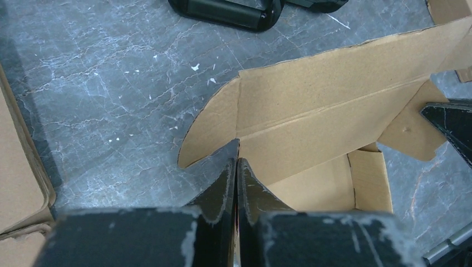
Q1. Current distance from fingertips to the paper box at pixel column 26, row 191?
A1. 7.3 inches

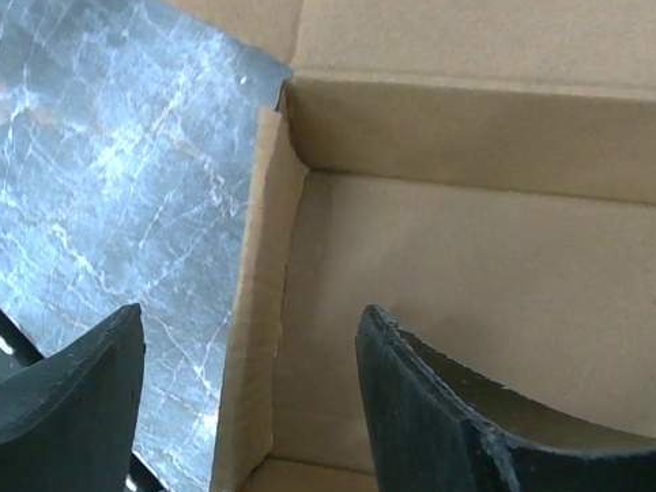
Q2. Current distance from fingertips to the box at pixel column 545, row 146?
A2. 3.3 inches

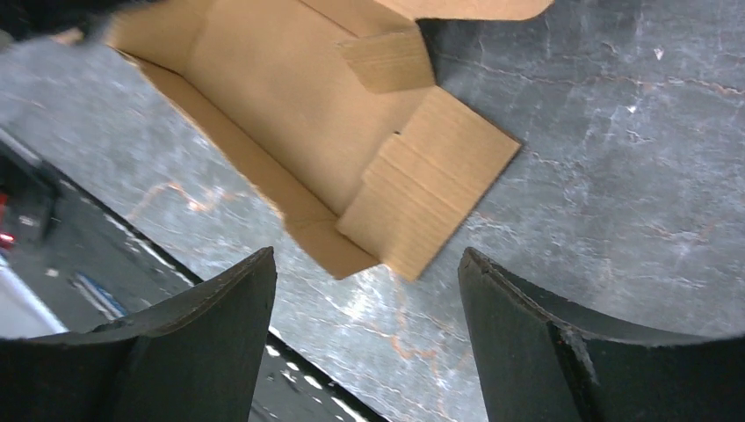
Q3. Current distance from fingertips to the box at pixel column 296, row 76?
A3. 5.4 inches

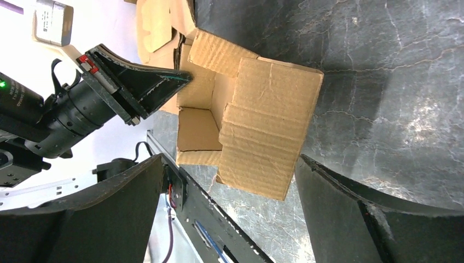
Q4. Current distance from fingertips to the box at pixel column 244, row 107?
A4. 1.3 inches

